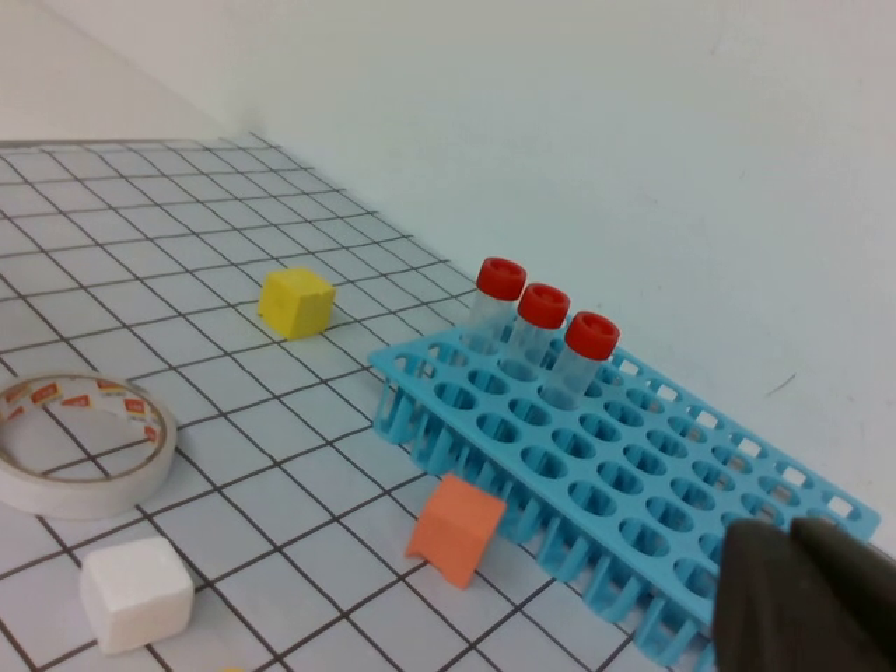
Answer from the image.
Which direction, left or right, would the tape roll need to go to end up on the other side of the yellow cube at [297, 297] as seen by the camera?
right

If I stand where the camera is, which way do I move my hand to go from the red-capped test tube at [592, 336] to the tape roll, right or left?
left

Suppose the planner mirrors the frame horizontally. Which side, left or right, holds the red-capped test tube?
left

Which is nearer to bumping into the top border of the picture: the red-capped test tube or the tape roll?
the red-capped test tube

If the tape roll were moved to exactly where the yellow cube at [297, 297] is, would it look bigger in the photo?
no

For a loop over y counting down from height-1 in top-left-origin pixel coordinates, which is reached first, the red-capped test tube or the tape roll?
the tape roll

